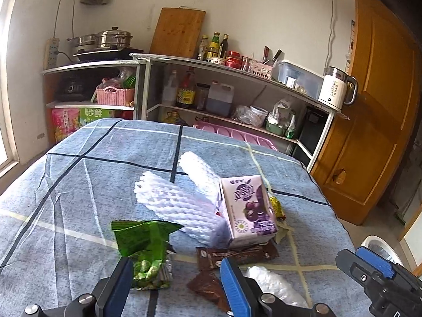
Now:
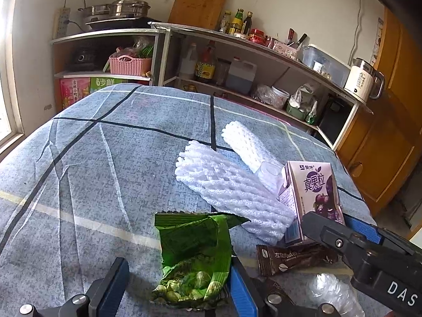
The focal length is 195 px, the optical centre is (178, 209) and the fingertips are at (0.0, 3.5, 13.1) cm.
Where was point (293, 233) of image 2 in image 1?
[225, 236]
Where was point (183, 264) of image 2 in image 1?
[133, 256]
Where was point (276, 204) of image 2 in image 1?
[205, 214]
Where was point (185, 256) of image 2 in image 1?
[135, 251]
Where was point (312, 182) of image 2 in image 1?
[242, 193]
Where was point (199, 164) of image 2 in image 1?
[149, 190]
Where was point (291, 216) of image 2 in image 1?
[217, 222]
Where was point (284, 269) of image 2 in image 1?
[220, 264]
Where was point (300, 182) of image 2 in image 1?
[230, 194]
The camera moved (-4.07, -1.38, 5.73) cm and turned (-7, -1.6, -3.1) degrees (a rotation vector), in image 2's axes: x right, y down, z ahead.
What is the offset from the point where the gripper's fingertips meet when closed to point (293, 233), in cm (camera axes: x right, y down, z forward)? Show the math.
Match in image 1: (225, 236)
Lens distortion: too large to triangulate
Estimated depth ≈ 13.7 cm
Right of the camera ≈ 9.3 cm
Down from the camera ≈ 1.9 cm
Offset = (right, down, depth) - fingertips = (9.3, 1.9, 13.7) - (0.0, 3.5, 13.1) = (9.3, -1.6, 0.6) cm
If I closed now, would that point be between the fingertips? no
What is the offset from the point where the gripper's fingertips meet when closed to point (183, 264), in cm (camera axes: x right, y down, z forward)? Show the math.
Match in image 1: (133, 256)
Lens distortion: too large to triangulate
Estimated depth ≈ 11.3 cm
Right of the camera = (x - centre x) × depth / focal length = (183 - 178) × 11.3 / 195 = 0.3 cm
Down from the camera = (y - centre y) × depth / focal length = (264 - 209) × 11.3 / 195 = 3.2 cm
Offset = (right, down, depth) - fingertips = (0.3, 3.2, 11.3) - (0.0, 3.5, 13.1) = (0.3, -0.3, -1.8) cm
If I closed now, would that point be between the fingertips? yes
